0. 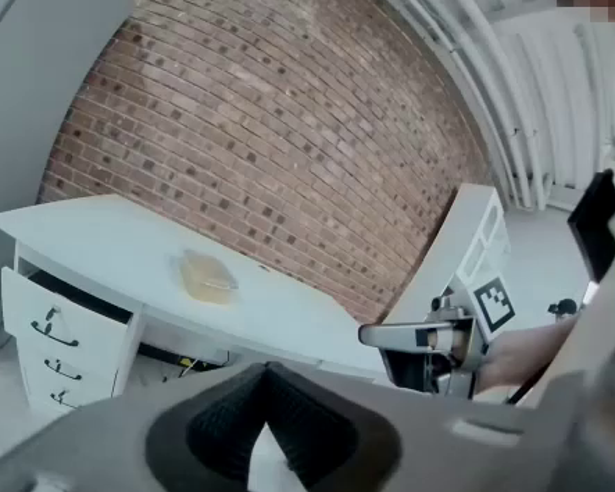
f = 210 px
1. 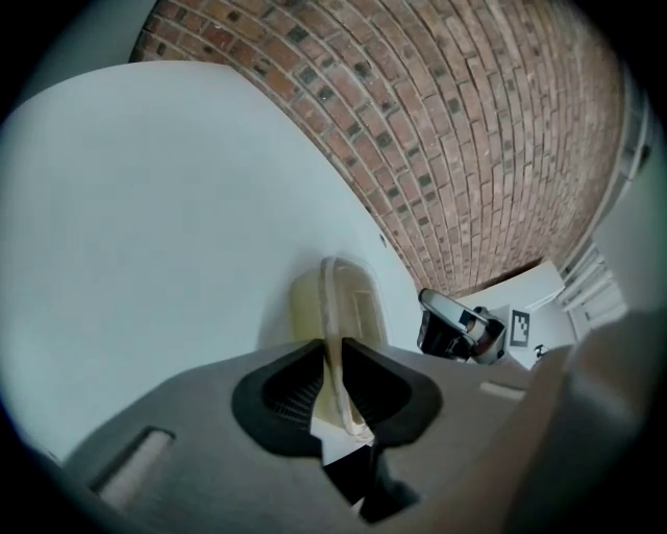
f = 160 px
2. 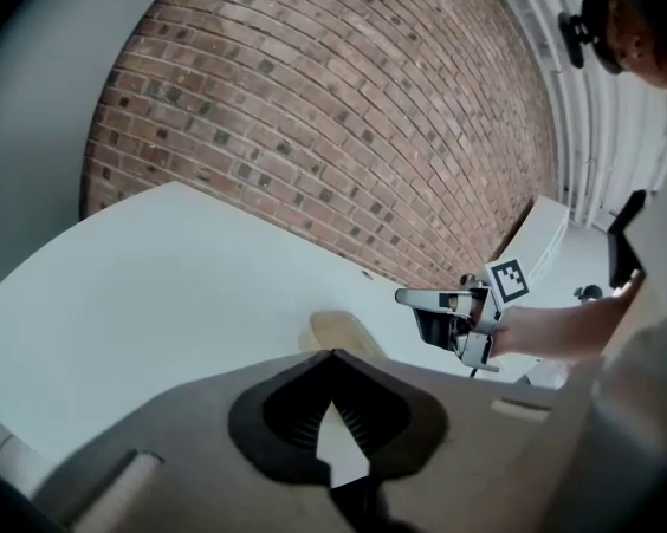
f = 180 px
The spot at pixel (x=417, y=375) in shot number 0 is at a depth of 24.0 cm.
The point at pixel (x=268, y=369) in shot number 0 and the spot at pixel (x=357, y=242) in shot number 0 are 120.1 cm apart.
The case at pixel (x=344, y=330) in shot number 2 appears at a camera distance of 28.7 cm.
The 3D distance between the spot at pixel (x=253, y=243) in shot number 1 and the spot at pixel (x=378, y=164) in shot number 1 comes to 46.5 cm.
